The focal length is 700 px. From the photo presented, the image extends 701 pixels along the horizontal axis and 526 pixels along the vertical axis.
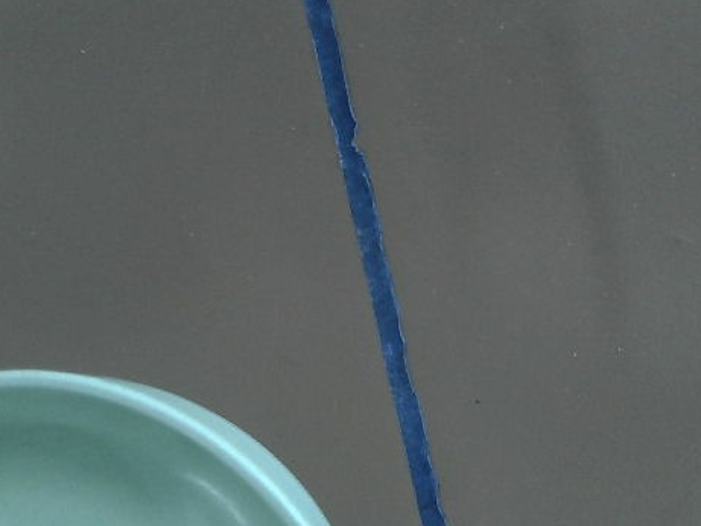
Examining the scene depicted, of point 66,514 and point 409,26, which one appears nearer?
point 66,514

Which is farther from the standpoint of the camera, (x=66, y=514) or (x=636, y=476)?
(x=636, y=476)

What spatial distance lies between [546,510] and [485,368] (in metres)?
0.06

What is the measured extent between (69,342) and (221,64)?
0.14m

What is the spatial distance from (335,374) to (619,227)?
0.399ft

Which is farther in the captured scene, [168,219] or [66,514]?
[168,219]

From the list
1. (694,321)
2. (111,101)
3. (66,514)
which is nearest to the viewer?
(66,514)

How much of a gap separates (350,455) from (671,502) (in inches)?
4.87

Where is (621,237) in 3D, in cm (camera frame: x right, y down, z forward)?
(9.8, -0.9, 26.1)

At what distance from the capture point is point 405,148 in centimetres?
27.0

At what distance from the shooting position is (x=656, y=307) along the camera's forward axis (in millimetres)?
262

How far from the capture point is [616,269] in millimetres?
263

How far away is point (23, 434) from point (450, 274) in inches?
6.36

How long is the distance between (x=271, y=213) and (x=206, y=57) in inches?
2.62

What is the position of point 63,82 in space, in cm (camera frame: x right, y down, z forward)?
(-12.0, -7.5, 29.1)

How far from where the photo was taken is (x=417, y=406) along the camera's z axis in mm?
282

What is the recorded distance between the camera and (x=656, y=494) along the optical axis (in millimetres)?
270

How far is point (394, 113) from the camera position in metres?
0.27

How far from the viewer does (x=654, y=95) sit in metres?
0.25

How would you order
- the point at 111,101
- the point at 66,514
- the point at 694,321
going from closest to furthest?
the point at 66,514 → the point at 694,321 → the point at 111,101

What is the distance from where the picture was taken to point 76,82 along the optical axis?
0.29m

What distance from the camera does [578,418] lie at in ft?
0.89

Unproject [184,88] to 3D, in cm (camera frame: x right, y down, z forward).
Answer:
(-6.7, -7.0, 28.2)
